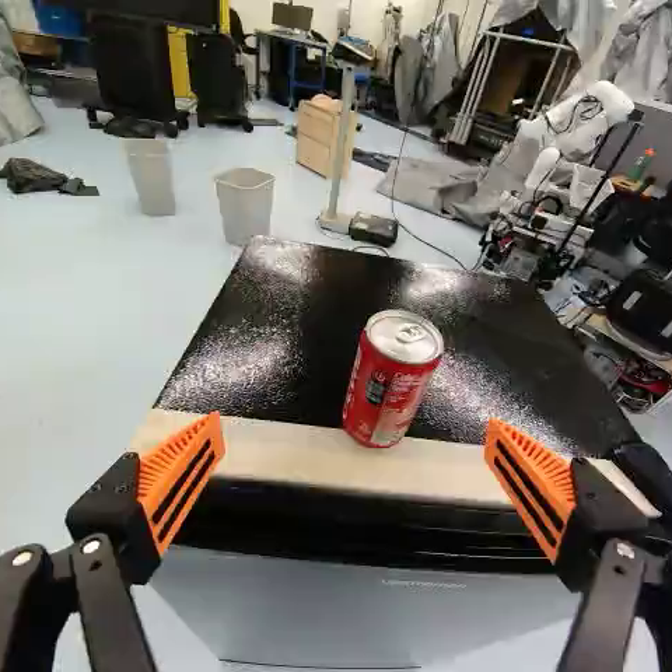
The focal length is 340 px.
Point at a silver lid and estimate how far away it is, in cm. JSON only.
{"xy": [406, 336], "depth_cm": 23.7}
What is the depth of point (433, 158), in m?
4.81
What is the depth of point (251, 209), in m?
1.96
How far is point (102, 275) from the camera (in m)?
1.65
